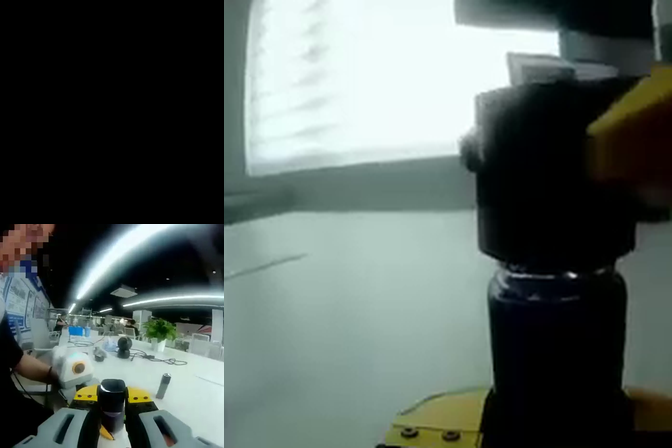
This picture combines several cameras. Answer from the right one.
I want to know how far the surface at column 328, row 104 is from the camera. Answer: About 1732mm.
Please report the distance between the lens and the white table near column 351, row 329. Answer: About 300mm.
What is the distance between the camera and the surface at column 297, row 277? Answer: About 469mm.
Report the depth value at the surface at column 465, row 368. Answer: About 226mm.
